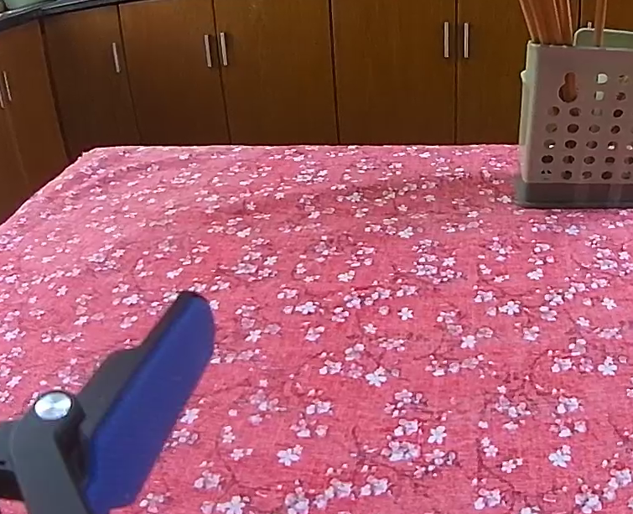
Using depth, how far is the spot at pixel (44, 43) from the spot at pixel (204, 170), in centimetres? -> 164.6 cm
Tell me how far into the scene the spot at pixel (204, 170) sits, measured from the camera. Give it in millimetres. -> 527 mm
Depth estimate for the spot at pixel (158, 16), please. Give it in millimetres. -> 1529 mm
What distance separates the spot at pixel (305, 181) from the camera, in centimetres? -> 48.4 cm
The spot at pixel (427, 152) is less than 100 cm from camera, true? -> Yes
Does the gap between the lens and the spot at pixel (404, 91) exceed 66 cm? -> Yes
